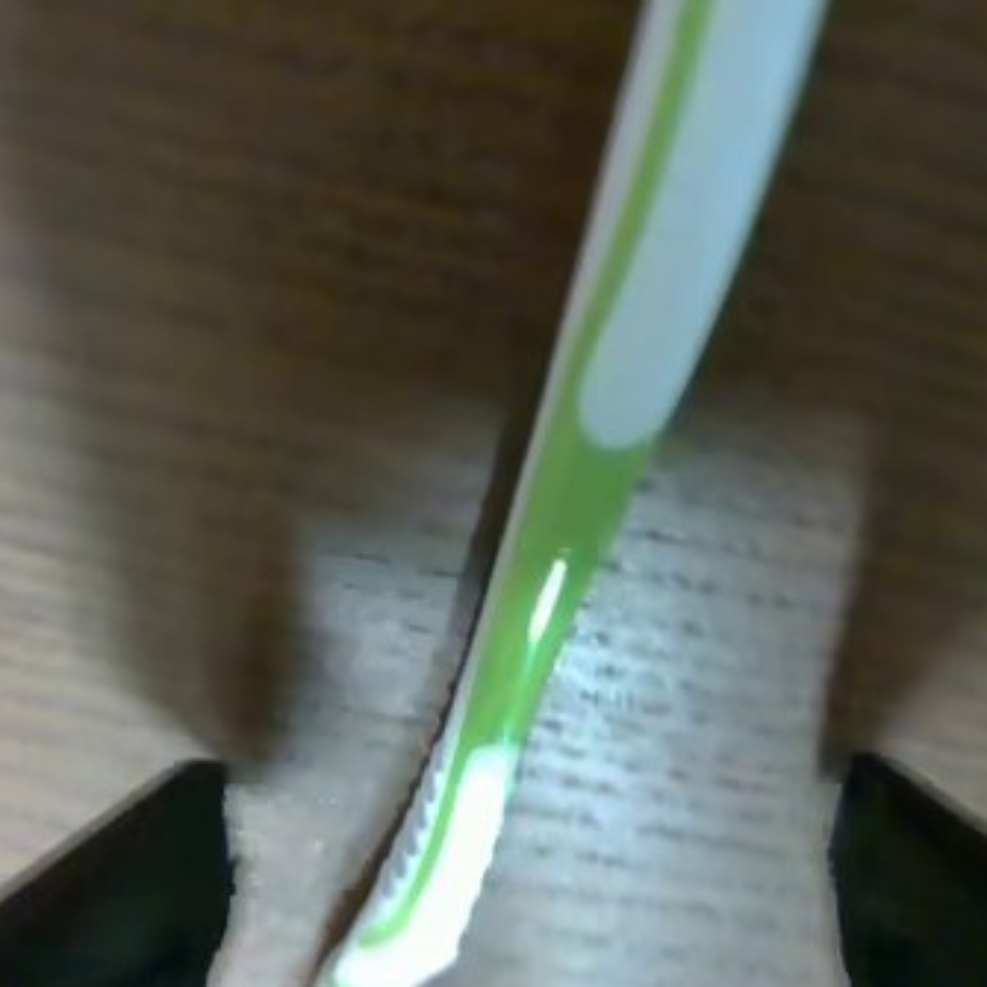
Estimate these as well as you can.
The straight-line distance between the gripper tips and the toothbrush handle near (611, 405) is 4.6cm.
